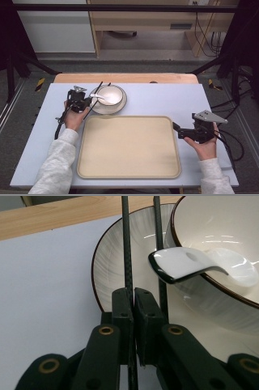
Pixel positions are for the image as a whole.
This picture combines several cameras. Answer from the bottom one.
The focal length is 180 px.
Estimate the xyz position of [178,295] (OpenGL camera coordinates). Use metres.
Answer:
(0.043, -0.003, -0.161)

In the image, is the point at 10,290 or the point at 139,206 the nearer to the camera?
the point at 10,290

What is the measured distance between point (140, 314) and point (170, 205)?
0.157 meters

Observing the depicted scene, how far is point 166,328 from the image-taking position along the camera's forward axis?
74mm

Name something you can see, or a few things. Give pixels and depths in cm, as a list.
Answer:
- bowl (232, 240): 15.7 cm
- spoon (188, 265): 7.7 cm

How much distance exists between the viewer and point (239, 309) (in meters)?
0.090

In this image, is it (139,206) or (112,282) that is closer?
(112,282)

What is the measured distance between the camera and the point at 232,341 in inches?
5.62

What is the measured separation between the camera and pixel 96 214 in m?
0.259

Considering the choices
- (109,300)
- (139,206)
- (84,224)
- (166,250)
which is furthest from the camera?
(139,206)

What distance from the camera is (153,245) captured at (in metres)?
0.187

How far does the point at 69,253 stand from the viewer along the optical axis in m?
0.188

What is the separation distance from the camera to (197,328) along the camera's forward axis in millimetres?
147

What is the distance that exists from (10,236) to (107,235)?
0.151m

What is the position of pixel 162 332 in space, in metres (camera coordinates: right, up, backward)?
(0.013, -0.016, -0.072)

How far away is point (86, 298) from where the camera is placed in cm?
16.0

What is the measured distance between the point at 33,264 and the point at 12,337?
0.261ft

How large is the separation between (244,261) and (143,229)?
0.318 ft
